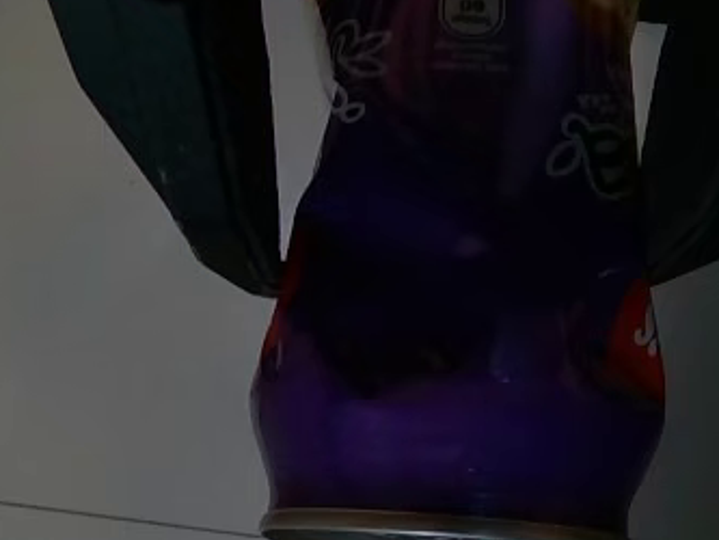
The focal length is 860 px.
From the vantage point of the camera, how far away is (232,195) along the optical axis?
8.7 centimetres

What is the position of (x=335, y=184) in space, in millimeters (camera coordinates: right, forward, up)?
(-3, 97, 9)

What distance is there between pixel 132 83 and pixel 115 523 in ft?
2.570

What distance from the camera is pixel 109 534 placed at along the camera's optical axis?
2.587 feet

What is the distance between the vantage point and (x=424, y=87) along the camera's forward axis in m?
0.097

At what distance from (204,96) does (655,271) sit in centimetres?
5.7

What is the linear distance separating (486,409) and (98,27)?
0.154ft

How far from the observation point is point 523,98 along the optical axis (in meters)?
0.095

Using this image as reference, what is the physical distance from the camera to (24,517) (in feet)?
2.596

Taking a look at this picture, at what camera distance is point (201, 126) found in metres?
0.077

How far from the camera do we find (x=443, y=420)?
80 millimetres

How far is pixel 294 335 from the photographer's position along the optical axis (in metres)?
0.091

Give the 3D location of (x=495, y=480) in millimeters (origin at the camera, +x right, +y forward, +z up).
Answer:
(13, 79, -20)

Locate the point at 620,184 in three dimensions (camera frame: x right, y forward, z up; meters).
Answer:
(0.028, 0.093, 0.009)

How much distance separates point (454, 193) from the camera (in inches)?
3.63

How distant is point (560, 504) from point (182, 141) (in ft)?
0.161

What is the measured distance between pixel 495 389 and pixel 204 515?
2.426 ft

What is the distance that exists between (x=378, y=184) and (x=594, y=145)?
24 mm
